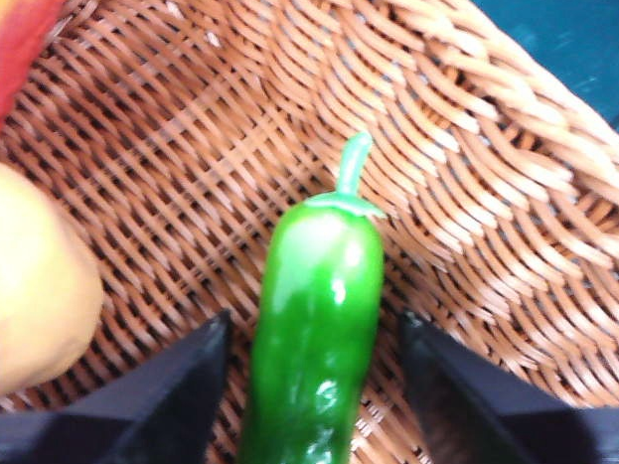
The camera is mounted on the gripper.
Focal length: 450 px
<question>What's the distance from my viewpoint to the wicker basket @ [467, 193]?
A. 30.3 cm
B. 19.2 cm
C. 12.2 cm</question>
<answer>C.</answer>
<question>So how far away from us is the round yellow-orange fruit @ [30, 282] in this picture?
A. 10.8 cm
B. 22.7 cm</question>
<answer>A.</answer>
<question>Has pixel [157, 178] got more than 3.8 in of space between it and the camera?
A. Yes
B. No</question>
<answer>A.</answer>
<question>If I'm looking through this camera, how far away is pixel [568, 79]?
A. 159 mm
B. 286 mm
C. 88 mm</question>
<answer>A.</answer>
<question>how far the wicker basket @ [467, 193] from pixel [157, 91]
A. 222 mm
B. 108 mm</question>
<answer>B.</answer>
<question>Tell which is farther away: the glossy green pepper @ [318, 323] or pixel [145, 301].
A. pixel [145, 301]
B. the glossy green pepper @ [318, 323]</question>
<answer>A.</answer>
